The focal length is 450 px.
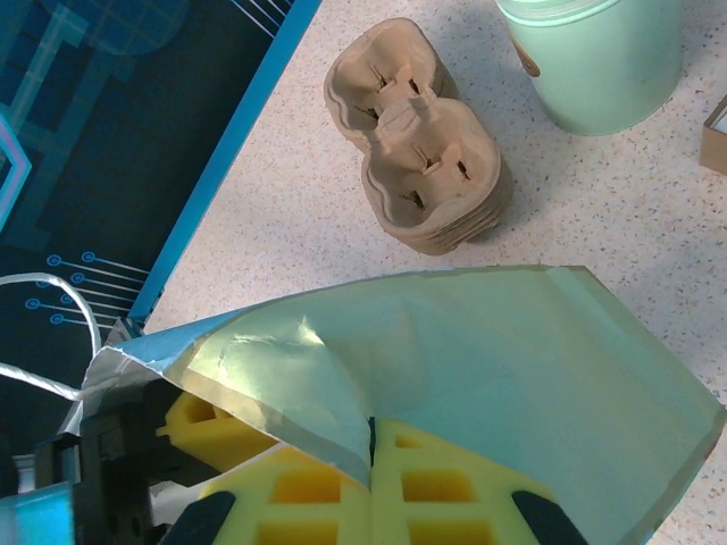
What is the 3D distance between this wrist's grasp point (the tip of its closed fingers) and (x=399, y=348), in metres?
0.03

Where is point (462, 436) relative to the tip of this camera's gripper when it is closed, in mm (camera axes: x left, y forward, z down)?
(-23, 20, 6)

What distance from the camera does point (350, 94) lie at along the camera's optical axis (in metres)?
0.43

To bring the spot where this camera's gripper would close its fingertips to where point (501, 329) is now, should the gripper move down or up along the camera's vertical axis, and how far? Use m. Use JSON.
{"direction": "up", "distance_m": 0.018}

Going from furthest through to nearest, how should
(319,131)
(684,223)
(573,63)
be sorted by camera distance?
(319,131) → (684,223) → (573,63)

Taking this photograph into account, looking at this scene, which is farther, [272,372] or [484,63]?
[484,63]

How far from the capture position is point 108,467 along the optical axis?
0.15 meters

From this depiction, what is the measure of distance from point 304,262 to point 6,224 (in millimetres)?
403

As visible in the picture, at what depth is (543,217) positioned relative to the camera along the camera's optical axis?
0.38 metres

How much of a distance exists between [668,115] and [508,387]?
32.9 centimetres

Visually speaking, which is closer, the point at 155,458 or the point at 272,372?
the point at 272,372

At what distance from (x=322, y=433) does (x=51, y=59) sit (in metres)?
0.65

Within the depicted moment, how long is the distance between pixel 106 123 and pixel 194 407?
22.66 inches

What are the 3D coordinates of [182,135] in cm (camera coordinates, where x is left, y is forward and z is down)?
(27.7, 66.9, -21.4)

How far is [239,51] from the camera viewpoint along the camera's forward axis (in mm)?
666

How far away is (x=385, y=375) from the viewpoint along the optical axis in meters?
0.11

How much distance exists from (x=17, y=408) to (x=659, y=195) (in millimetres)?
894

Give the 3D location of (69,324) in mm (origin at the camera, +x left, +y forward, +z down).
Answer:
(462, 690, 74)

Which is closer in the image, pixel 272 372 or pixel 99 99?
pixel 272 372

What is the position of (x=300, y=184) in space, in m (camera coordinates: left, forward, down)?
(0.082, 0.562, -0.117)

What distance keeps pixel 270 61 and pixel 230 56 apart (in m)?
0.06

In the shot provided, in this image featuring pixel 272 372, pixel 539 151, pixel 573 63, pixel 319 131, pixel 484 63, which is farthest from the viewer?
pixel 319 131

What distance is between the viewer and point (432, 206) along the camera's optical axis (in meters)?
0.38

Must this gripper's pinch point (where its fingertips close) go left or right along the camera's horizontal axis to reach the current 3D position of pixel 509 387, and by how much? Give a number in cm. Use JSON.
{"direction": "right", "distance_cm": 4.0}

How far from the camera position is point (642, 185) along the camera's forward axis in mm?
340

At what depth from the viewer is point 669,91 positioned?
1.113 feet

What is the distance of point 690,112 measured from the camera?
333 millimetres
